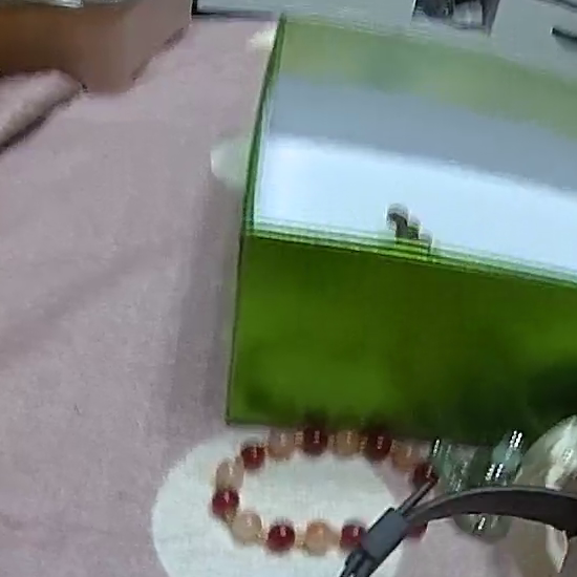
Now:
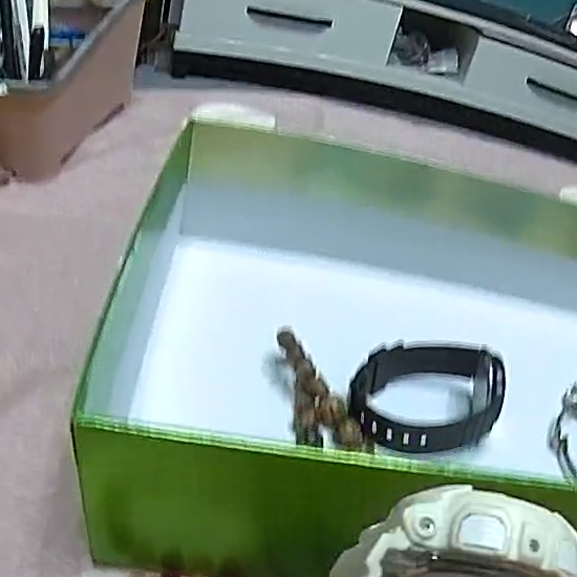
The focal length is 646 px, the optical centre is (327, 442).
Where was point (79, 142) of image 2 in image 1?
[147, 59]
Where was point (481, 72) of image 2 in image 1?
[506, 24]
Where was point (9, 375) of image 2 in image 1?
[112, 254]
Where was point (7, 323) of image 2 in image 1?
[102, 210]
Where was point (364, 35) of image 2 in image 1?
out of view
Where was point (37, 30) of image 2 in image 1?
out of view
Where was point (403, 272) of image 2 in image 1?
[490, 171]
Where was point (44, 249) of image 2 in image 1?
[130, 147]
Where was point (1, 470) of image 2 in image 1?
[114, 340]
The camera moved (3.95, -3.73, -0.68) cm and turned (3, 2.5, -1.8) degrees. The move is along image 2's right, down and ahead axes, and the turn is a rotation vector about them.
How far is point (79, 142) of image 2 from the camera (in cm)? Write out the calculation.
In image 1: (147, 59)
Lens distortion: too large to triangulate
Depth by eye ≈ 38.5 cm
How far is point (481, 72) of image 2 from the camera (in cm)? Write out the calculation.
In image 1: (506, 24)
Lens distortion: too large to triangulate
Depth by eye ≈ 162.6 cm
